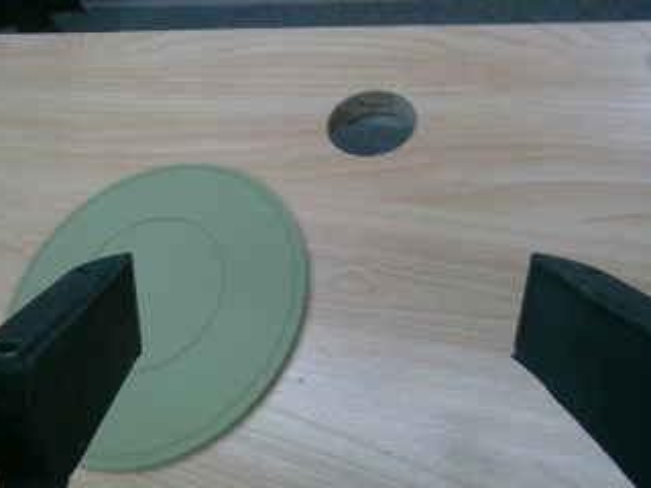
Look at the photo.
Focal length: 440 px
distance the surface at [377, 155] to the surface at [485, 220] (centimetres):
6
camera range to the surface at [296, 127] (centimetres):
26
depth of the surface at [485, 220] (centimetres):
21
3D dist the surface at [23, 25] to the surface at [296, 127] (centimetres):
149
